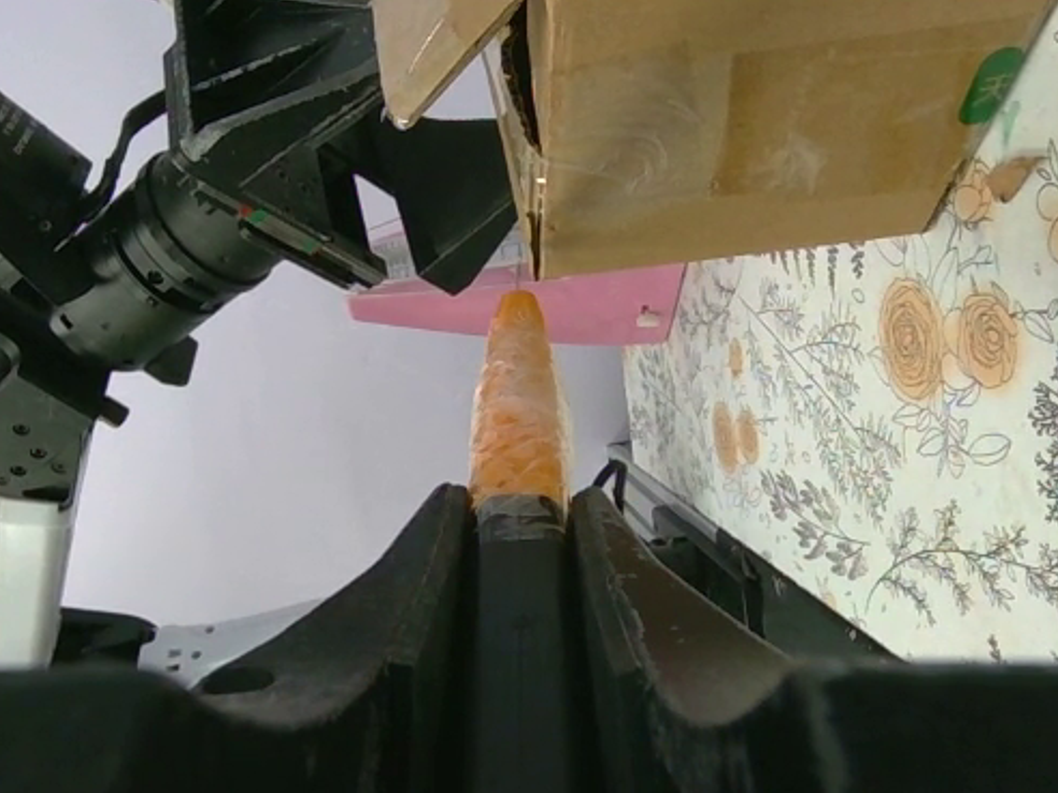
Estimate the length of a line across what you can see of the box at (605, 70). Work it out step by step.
Physical span ~ 14.8 cm
Edges: (381, 70), (1016, 70)
Span in pixels = 1016 - 381 = 635 px
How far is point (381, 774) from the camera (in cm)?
6.5
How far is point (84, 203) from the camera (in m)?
0.346
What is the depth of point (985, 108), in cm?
22.7
